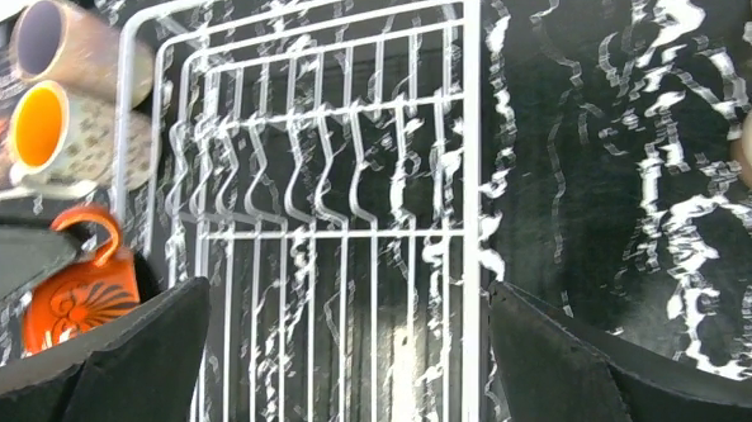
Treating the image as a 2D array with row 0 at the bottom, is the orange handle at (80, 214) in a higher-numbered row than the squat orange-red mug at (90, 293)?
yes
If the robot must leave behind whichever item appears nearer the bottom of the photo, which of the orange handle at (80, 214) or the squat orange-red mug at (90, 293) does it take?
the orange handle
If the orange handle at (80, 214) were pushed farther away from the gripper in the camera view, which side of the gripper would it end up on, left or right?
left
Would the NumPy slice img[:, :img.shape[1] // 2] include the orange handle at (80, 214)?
yes
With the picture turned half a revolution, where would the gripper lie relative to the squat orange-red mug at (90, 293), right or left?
left
